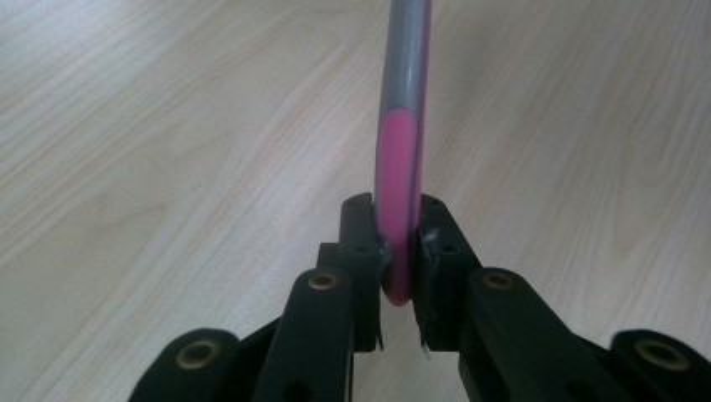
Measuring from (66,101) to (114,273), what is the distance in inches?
3.24

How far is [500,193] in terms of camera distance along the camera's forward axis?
162 millimetres

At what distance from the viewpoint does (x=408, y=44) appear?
0.230ft

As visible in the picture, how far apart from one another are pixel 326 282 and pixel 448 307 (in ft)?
0.087

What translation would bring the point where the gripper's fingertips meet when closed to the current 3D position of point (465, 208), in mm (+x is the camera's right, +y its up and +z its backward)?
(38, 4, -44)

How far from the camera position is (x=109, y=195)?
0.474ft

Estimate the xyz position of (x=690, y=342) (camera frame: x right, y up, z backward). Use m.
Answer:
(0.135, -0.057, -0.146)

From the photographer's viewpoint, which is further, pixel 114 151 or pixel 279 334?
pixel 114 151

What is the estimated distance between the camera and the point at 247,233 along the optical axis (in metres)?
0.145

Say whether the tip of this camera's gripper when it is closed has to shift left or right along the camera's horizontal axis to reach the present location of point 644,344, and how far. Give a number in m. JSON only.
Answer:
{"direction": "right", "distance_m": 0.036}

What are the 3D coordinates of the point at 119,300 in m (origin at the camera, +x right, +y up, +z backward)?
(-0.086, -0.036, -0.132)

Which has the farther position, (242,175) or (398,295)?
(242,175)

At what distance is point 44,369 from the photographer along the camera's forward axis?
0.123m

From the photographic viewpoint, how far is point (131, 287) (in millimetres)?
134

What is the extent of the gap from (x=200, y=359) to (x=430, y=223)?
0.054 meters

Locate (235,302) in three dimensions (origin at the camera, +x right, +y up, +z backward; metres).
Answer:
(-0.045, -0.038, -0.136)

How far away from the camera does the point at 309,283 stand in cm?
7.0

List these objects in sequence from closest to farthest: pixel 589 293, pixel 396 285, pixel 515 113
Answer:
pixel 396 285, pixel 589 293, pixel 515 113

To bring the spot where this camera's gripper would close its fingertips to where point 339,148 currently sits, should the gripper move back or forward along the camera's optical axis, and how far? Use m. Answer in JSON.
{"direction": "forward", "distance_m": 0.048}

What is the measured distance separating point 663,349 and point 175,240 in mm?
146

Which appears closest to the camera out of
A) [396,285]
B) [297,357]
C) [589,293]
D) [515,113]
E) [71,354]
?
[297,357]

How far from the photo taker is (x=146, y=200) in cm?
14.5

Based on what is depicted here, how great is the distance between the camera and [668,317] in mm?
149

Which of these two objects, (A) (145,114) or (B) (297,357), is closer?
(B) (297,357)

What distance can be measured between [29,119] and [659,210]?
28.1 cm

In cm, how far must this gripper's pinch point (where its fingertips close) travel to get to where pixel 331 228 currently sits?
4.1

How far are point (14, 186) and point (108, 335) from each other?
7.2 centimetres
